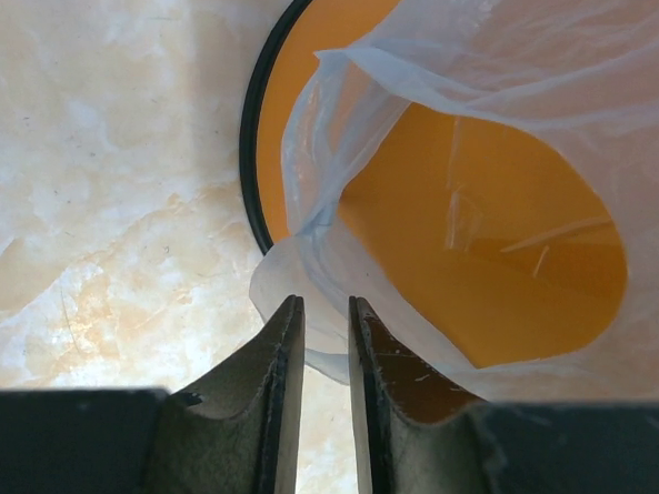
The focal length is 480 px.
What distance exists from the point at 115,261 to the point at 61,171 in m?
0.05

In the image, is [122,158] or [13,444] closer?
[13,444]

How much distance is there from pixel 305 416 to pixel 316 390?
0.02 m

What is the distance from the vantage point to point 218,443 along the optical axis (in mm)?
58

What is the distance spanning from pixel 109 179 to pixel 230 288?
0.278 feet

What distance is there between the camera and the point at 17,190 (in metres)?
0.20

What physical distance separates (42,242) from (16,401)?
210 millimetres

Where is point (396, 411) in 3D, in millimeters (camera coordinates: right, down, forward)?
(10, 25, 72)

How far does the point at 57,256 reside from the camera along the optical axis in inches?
8.60

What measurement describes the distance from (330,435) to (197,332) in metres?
0.13

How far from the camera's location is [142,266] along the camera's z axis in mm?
239

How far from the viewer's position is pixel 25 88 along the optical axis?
198mm

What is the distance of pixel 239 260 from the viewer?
266 millimetres

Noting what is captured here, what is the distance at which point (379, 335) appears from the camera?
113mm

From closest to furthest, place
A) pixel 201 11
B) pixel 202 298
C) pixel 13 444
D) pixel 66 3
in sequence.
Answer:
pixel 13 444 → pixel 66 3 → pixel 201 11 → pixel 202 298

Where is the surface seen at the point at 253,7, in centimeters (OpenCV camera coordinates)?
(-3.8, -12.1, 24.0)

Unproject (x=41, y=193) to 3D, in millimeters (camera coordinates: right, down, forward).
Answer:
(-127, -24, 210)

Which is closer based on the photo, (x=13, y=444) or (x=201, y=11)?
(x=13, y=444)

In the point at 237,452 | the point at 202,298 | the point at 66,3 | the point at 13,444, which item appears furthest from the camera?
the point at 202,298

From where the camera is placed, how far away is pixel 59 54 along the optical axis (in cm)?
20.2

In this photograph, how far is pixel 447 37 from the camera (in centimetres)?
23.2

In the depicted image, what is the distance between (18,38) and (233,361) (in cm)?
18.2

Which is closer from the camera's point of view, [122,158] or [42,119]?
[42,119]
